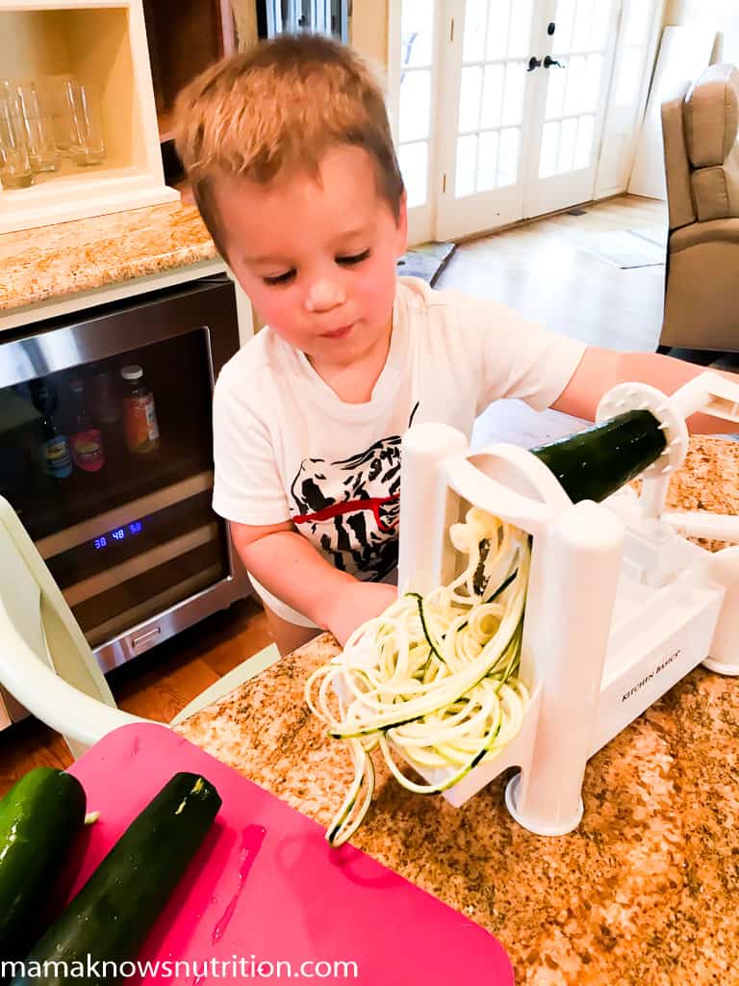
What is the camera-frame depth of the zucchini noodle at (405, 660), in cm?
45.7
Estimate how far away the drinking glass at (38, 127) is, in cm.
165.6
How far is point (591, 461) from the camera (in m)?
0.51
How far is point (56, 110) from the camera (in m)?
1.69
